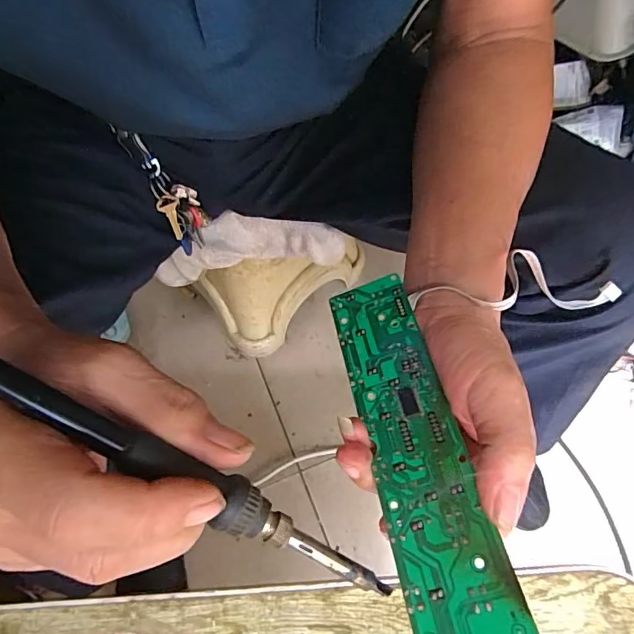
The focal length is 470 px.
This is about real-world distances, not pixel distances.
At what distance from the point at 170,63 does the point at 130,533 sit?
0.274 m

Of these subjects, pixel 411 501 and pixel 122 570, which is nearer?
pixel 122 570

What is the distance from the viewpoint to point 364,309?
292 millimetres

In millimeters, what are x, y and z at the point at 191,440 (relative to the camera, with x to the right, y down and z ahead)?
(-47, 47, 176)

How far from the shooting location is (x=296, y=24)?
30.6 cm

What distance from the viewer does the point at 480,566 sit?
196mm

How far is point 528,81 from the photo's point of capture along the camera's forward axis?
340 mm

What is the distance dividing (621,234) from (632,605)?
23.5 cm

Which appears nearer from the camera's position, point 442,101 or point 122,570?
point 122,570

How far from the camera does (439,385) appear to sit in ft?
0.812

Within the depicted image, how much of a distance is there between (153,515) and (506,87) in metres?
0.343

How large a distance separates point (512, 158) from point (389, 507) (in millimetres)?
238

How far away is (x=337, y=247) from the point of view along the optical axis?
0.599 m

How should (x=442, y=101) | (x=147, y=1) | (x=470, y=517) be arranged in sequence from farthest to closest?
(x=442, y=101), (x=147, y=1), (x=470, y=517)

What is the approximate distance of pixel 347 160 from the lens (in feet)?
1.563

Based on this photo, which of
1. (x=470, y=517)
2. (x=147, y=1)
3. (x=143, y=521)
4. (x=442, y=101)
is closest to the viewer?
(x=143, y=521)

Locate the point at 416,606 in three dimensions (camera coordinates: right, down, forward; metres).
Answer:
(0.042, 0.121, 0.195)

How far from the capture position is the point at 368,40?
1.080 ft

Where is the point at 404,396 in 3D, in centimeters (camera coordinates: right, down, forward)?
(4.6, 4.2, 25.1)

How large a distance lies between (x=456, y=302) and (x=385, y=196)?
23.3 centimetres

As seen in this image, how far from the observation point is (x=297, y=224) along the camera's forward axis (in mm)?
573

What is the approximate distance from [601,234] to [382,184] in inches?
8.06

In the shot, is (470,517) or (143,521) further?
(470,517)
